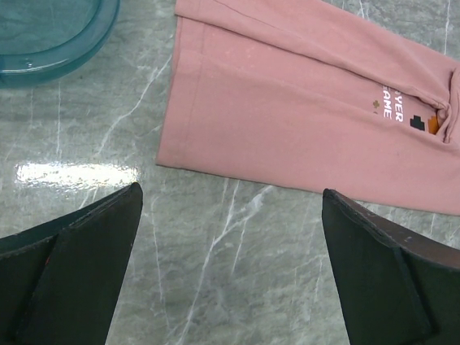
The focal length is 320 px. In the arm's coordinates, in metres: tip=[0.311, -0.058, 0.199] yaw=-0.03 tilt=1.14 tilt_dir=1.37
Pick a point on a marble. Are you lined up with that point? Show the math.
Marble: at (229, 270)
Where the gripper would land, going straight down: (172, 213)
Gap right in the picture: about 0.063 m
Gap up in the picture: about -0.056 m
Picture right, in the arm's axes = (cos(yaw), sin(yaw)) = (cos(-0.03), sin(-0.03)) = (1.000, -0.030)
Picture up, in the arm's axes = (-sin(yaw), cos(yaw)) = (0.030, 1.000)
Move = gap right * picture right + gap up * picture up = 0.063 * (1.000, -0.030) + (-0.056) * (0.030, 1.000) = (0.061, -0.058) m
New position = tip + move = (0.311, -0.058) + (0.061, -0.058) = (0.372, -0.116) m
Length of the move = sqrt(0.061^2 + (-0.058)^2) = 0.084 m
Lined up (within 0.02 m)? 0.084 >= 0.02, so no
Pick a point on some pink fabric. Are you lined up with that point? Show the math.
Pink fabric: at (296, 93)
Where the gripper would land, going straight down: (172, 213)
Gap right in the picture: about 0.139 m
Gap up in the picture: about 0.148 m
Picture right, in the arm's axes = (cos(yaw), sin(yaw)) = (cos(-0.03), sin(-0.03)) = (1.000, -0.030)
Picture up, in the arm's axes = (-sin(yaw), cos(yaw)) = (0.030, 1.000)
Move = gap right * picture right + gap up * picture up = 0.139 * (1.000, -0.030) + 0.148 * (0.030, 1.000) = (0.143, 0.144) m
New position = tip + move = (0.311, -0.058) + (0.143, 0.144) = (0.454, 0.086) m
Length of the move = sqrt(0.143^2 + 0.144^2) = 0.203 m
Lined up (within 0.02 m)? 0.203 >= 0.02, so no
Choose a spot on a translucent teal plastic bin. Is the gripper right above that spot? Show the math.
Translucent teal plastic bin: at (52, 10)
Where the gripper would land, going straight down: (172, 213)
Gap right in the picture: about -0.132 m
Gap up in the picture: about 0.192 m
Picture right, in the arm's axes = (cos(yaw), sin(yaw)) = (cos(-0.03), sin(-0.03)) = (1.000, -0.030)
Picture up, in the arm's axes = (-sin(yaw), cos(yaw)) = (0.030, 1.000)
Move = gap right * picture right + gap up * picture up = -0.132 * (1.000, -0.030) + 0.192 * (0.030, 1.000) = (-0.126, 0.196) m
New position = tip + move = (0.311, -0.058) + (-0.126, 0.196) = (0.185, 0.138) m
Length of the move = sqrt((-0.126)^2 + 0.196^2) = 0.233 m
Lined up (within 0.02 m)? 0.233 >= 0.02, so no
